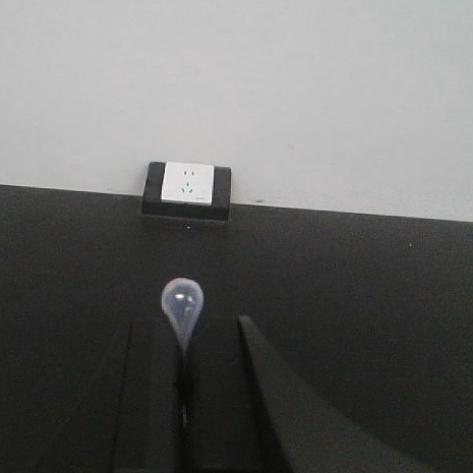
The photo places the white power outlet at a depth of 86.1 cm.
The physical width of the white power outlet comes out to 8.6 cm.
